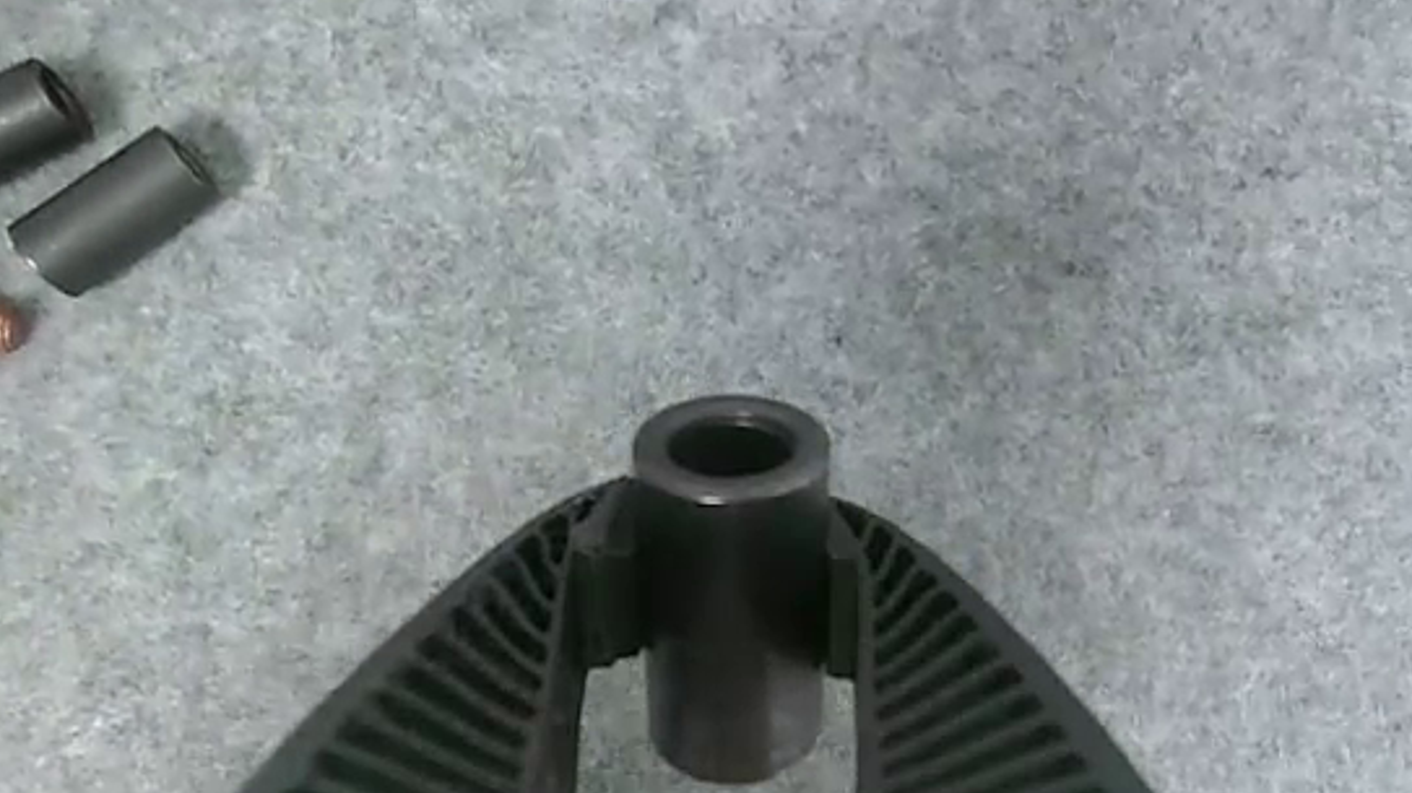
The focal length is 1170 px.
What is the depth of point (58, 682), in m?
0.232
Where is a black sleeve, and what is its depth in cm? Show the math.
Position in the image: (729, 578)
Opposite edges: (709, 782), (731, 395)
Apparent size = √((731 - 709)² + (782 - 395)²) = 388 px
True size ≈ 4.3 cm
Distance from the camera = focal length × true size / apparent size = 1170 × 4.3 / 388 = 13.0 cm
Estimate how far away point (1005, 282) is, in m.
0.272
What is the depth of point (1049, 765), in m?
0.089
